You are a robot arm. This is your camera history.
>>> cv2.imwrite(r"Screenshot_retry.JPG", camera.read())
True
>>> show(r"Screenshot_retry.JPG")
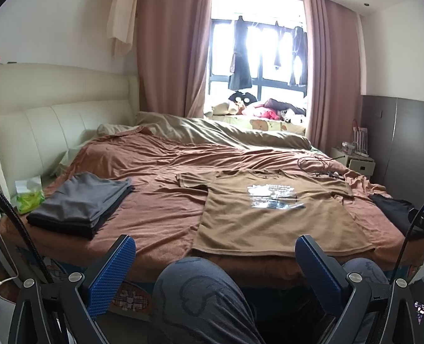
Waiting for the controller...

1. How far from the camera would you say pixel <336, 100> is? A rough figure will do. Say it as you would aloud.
one hundred seventy centimetres
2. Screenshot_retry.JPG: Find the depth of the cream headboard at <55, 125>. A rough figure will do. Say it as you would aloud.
seventy-seven centimetres
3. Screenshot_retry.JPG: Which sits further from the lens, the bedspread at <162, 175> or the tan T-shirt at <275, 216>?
the bedspread
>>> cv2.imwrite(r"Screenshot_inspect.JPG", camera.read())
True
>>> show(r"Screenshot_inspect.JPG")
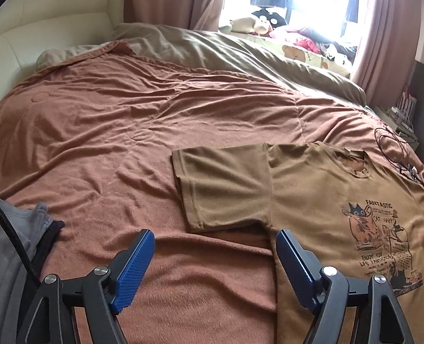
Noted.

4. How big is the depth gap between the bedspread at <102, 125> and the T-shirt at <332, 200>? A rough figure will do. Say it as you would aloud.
eight centimetres
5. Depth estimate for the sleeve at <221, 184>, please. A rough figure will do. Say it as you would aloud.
thirty-one centimetres
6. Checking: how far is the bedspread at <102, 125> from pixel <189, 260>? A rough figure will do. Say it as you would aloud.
thirty-six centimetres
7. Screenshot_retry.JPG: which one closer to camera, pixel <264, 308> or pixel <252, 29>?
pixel <264, 308>
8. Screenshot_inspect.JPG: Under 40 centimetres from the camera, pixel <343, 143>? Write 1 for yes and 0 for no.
0
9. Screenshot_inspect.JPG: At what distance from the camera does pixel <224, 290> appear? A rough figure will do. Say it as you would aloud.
nineteen centimetres
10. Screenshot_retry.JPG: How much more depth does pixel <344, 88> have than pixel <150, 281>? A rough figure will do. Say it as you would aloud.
one hundred twenty-six centimetres
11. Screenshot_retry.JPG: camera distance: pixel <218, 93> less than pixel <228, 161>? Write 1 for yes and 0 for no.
0
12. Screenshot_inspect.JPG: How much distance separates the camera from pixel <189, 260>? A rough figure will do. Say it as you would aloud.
twenty-one centimetres
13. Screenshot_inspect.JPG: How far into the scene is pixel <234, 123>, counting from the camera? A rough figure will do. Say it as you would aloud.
forty-eight centimetres
